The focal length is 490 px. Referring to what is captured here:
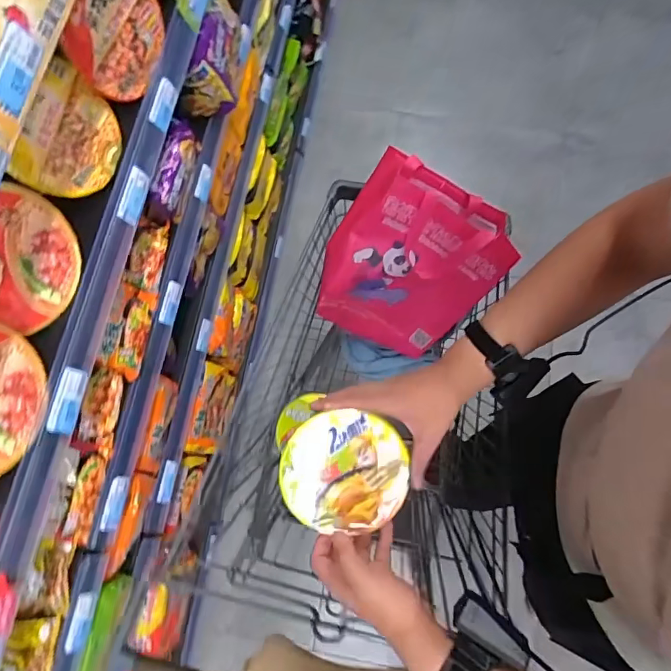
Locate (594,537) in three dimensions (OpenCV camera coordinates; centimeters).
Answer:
(24.6, 19.2, 46.3)

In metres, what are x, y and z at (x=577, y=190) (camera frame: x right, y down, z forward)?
(0.929, -0.556, 1.869)

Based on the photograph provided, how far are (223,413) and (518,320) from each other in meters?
0.971

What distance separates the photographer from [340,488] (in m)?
0.527

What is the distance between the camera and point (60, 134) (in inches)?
25.71

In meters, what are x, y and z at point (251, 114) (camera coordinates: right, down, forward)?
(-0.211, -0.555, 1.227)

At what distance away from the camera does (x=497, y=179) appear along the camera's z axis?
6.011 ft

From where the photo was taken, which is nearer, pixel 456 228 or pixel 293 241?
pixel 456 228

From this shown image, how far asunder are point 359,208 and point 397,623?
633 millimetres

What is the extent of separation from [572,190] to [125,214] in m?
1.718

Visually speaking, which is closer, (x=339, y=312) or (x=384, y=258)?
(x=384, y=258)

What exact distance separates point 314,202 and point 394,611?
1367 mm

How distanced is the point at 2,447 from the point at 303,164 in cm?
131.8

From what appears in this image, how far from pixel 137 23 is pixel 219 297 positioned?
61.4cm

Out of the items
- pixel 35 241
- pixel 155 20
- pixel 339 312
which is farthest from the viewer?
pixel 339 312

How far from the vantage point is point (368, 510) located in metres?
0.529

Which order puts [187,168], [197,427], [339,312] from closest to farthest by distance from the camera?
[187,168] < [339,312] < [197,427]

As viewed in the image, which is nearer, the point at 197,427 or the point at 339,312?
the point at 339,312

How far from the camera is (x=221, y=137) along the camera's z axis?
3.275ft

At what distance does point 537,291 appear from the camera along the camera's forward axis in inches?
20.06

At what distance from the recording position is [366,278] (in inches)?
35.97

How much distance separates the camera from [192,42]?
2.737 feet

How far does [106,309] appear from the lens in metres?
0.760
